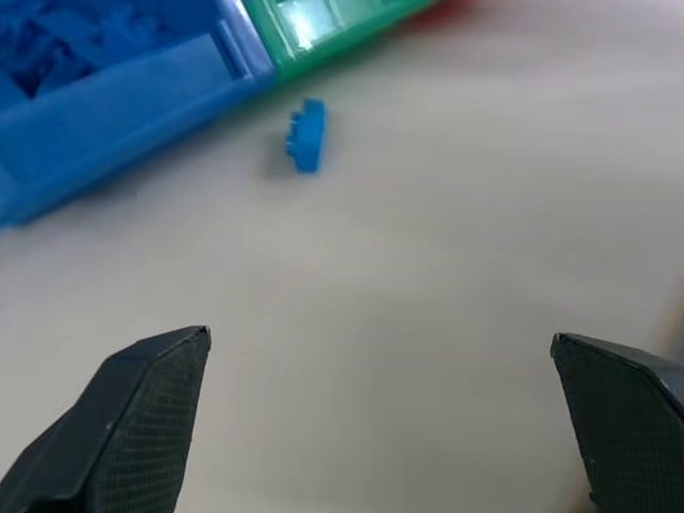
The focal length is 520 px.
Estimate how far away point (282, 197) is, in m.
0.212
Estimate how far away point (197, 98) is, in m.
0.195
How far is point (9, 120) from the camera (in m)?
0.161
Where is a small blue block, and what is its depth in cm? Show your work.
Location: (307, 136)
Edge pixels: (289, 134), (324, 137)
Size in the image = sqrt((324 - 289)^2 + (137 - 134)^2) = 35 px
True size ≈ 1.5 cm
Distance = focal length * true size / size in the image = 520 * 1.5 / 35 = 22.3 cm
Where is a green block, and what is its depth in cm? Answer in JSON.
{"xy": [300, 31], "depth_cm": 22.0}
